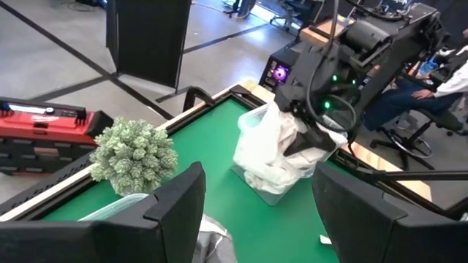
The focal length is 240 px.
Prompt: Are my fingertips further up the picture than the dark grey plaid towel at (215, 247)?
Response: yes

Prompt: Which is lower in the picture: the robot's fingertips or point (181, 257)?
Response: point (181, 257)

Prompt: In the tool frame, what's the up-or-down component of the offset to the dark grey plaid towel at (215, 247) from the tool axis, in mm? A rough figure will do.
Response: 145 down

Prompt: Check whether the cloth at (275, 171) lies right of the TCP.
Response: yes

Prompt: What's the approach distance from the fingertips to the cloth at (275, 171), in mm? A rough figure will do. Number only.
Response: 313

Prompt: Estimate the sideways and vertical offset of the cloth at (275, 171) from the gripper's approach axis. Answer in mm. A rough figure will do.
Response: 64 right and 171 down

